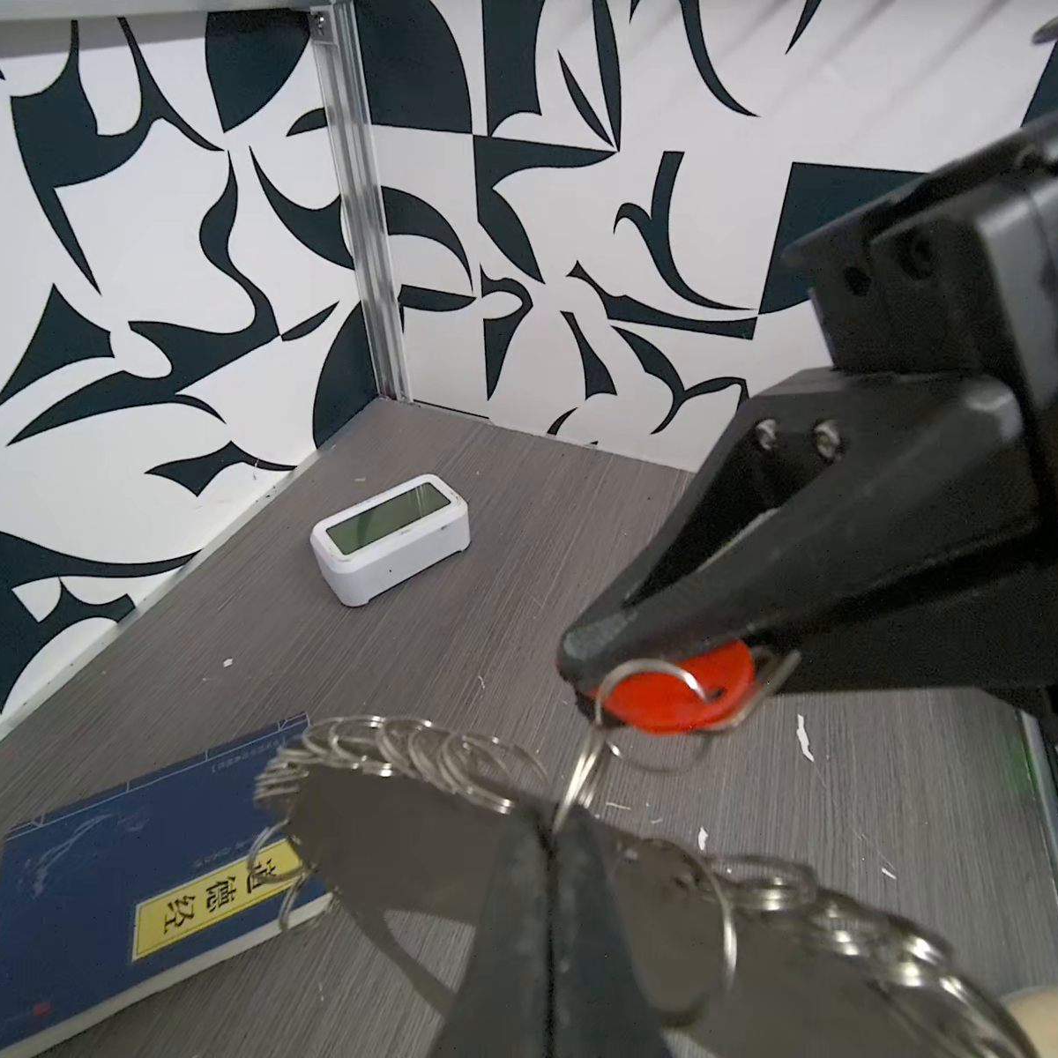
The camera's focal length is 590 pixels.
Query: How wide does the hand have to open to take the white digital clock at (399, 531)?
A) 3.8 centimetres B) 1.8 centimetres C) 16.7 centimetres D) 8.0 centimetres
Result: D
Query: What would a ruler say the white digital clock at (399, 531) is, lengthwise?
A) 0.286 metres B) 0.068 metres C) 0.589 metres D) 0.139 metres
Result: D
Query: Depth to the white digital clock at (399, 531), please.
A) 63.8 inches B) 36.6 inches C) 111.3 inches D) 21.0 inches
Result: D
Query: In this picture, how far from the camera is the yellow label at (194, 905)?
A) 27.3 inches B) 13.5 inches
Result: B
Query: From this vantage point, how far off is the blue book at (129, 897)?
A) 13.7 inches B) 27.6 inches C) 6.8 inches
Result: A
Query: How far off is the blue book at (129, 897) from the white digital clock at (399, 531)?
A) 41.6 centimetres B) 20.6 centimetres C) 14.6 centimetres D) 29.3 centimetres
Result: D
